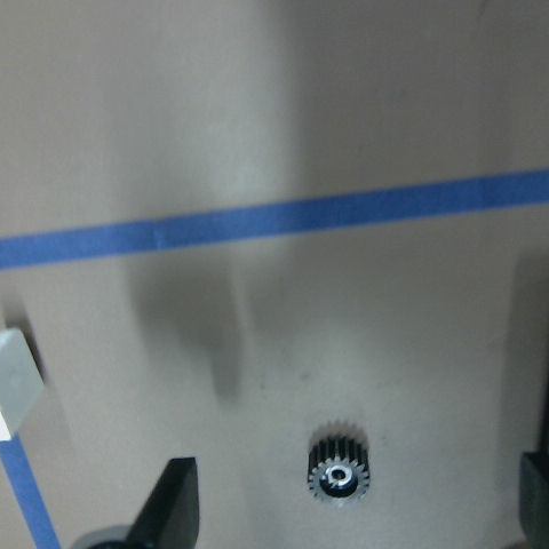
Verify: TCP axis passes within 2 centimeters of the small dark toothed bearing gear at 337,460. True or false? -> true
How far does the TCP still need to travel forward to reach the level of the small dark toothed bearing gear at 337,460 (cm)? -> Roughly 1.8 centimeters ahead of the tips.
